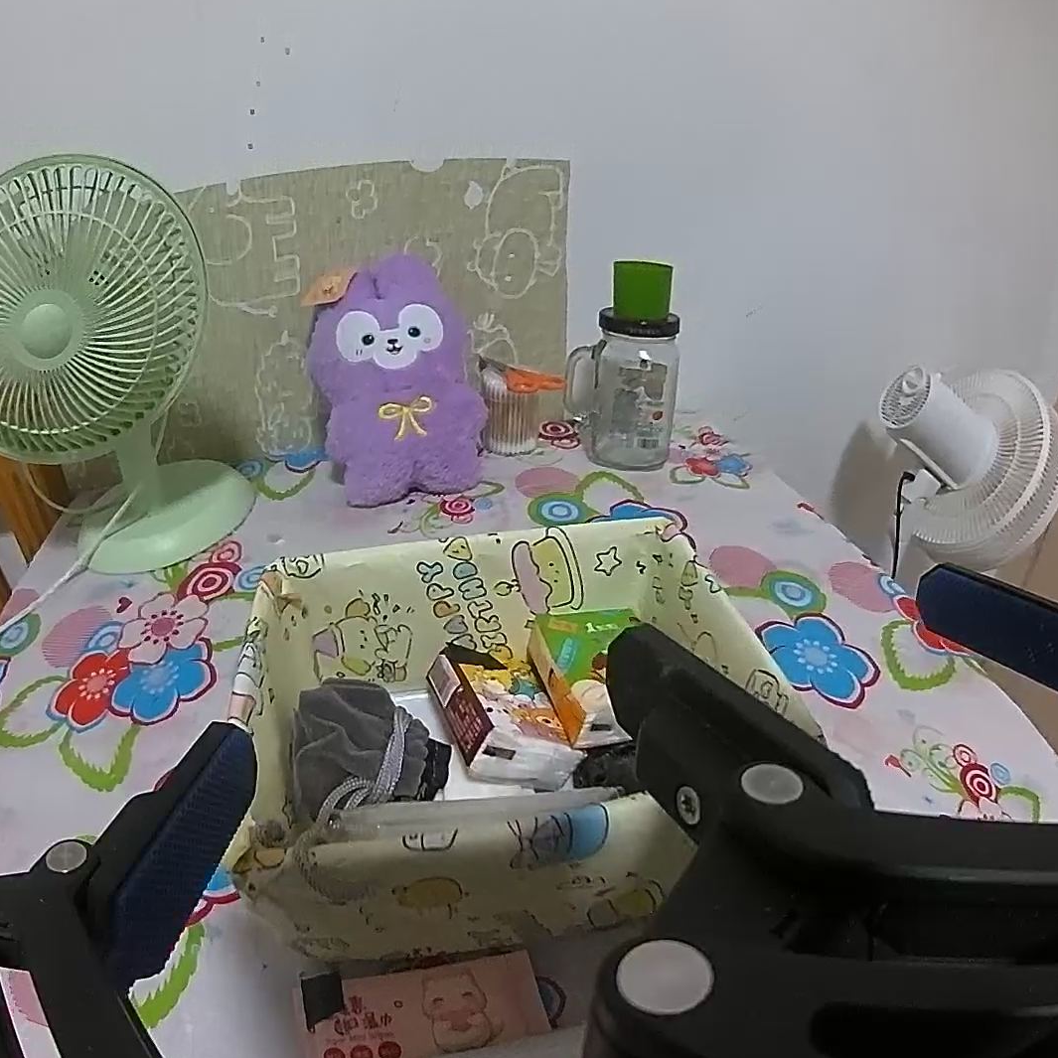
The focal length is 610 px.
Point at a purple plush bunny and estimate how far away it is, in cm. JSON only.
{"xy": [396, 387], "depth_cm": 47.5}
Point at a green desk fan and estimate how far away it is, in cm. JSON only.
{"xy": [68, 339], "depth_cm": 28.8}
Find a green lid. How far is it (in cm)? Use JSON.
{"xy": [644, 291], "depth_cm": 46.8}
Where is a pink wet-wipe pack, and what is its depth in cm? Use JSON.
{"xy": [426, 1019], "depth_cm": 17.6}
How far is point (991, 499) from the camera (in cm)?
56.6
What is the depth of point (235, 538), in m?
0.468
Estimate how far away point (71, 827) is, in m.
0.240
